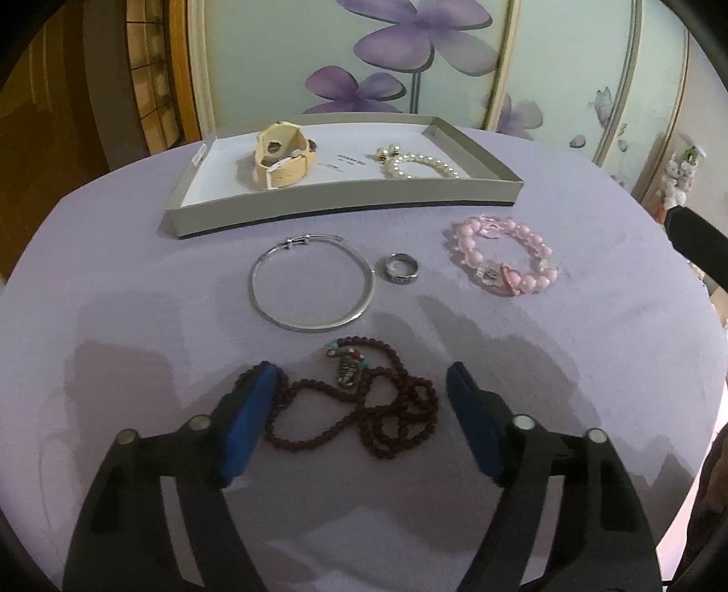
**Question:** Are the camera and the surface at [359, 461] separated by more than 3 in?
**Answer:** Yes.

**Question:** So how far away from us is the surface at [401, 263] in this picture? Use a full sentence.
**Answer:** The camera is separated from the surface at [401, 263] by 17.2 cm.

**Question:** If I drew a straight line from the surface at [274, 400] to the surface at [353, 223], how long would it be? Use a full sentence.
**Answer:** A string stretched from the surface at [274, 400] to the surface at [353, 223] would measure 13.1 cm.

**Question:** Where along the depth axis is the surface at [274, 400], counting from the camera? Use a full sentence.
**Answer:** Measured from the camera, the surface at [274, 400] is 11.4 cm away.

